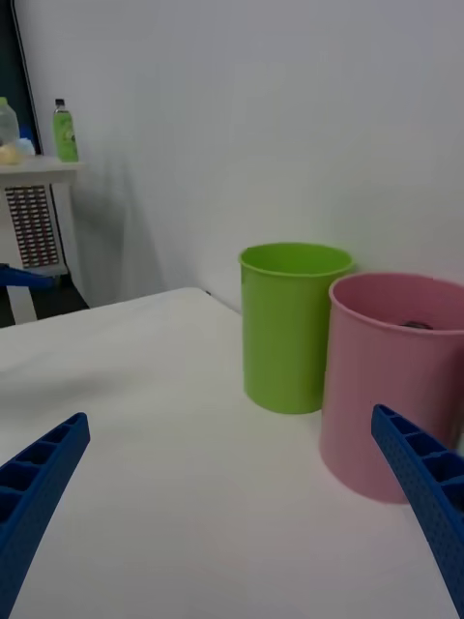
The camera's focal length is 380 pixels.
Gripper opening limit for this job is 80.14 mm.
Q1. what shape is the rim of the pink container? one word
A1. Round

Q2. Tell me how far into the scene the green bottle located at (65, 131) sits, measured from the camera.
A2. 1.309m

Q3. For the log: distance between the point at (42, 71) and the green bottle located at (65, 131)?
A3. 1.361m

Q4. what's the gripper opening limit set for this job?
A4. The gripper opening limit is 80.14 mm.

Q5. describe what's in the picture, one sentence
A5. A green bin and a pink bin stand on a white table against a pale wall, with blue gripper fingers at the edges and some bottles on a surface in the background.

